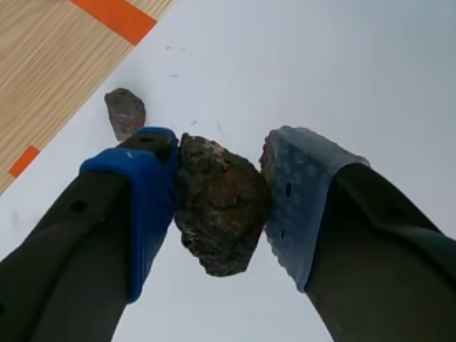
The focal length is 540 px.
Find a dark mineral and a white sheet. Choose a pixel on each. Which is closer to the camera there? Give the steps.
Dark mineral: at (220, 214), depth: about 13.9 cm
White sheet: at (337, 32), depth: about 29.1 cm
Compare the depths: 13.9 < 29.1
Answer: dark mineral
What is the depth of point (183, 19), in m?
0.313
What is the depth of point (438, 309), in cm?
8.3
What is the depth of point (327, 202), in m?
0.115
